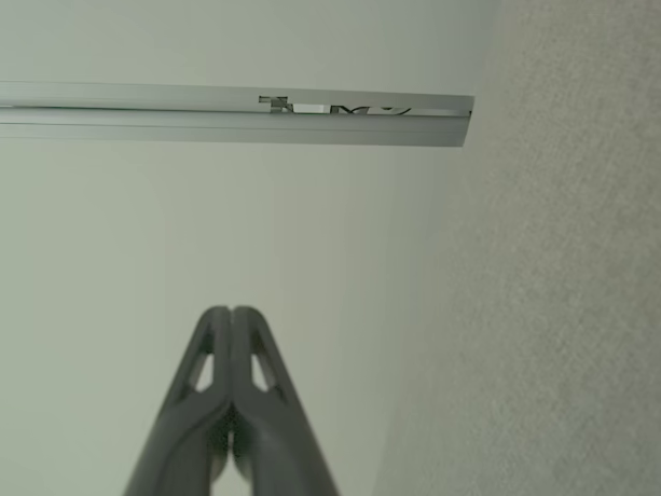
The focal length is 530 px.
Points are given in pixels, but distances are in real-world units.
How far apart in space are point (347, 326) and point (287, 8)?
1.547 ft

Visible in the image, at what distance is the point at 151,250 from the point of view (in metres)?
0.749

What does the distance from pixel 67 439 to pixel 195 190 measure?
59.8 centimetres

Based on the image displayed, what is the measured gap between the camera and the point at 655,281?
203mm

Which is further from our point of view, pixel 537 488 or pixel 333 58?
pixel 333 58

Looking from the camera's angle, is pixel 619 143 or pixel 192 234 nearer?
pixel 619 143

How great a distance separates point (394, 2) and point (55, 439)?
92.8 cm

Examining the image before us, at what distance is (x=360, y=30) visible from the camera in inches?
25.15

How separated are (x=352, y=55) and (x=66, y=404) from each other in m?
0.757

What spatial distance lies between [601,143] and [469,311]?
144mm

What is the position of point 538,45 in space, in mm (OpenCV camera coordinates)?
(106, -104, 303)

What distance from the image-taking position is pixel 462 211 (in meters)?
0.395

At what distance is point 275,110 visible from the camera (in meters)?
0.679

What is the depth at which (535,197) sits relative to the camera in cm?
28.7

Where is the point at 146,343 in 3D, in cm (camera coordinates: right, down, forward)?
(-30.6, 15.7, 83.7)

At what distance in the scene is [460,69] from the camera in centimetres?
68.2

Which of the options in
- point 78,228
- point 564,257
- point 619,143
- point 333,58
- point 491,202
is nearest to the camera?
point 619,143

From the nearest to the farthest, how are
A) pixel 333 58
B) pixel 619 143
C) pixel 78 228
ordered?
pixel 619 143
pixel 333 58
pixel 78 228

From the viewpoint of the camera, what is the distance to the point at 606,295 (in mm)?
226

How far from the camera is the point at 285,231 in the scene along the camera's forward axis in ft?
2.489

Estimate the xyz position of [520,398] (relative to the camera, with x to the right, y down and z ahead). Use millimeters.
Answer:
(95, 77, 282)

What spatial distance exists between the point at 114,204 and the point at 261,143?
220 millimetres

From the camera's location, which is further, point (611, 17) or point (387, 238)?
point (387, 238)
